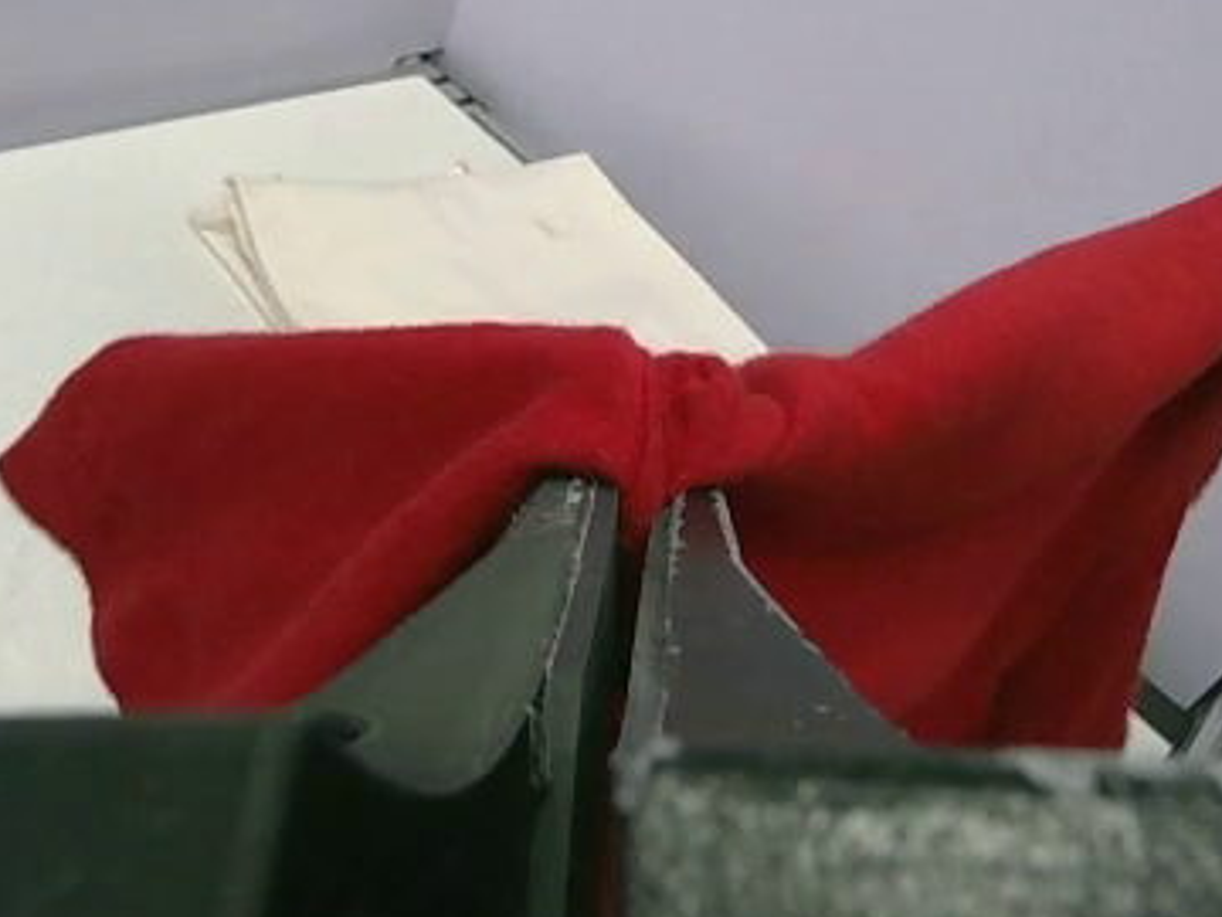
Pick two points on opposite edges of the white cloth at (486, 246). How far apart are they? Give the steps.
Real size ≈ 31.2 cm
Opposite edges: (194, 227), (685, 259)
Size in pixels = √((685 - 194)² + (259 - 227)²) = 492 px
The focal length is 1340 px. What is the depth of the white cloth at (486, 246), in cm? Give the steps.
Depth = focal length · real size / size in pixels = 1340 · 31.2 / 492 = 85.0 cm
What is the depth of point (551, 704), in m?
0.080
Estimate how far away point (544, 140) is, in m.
1.039
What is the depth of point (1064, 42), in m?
0.780
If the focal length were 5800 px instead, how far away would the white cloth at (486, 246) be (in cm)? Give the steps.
Depth = focal length · real size / size in pixels = 5800 · 31.2 / 492 = 367.8 cm
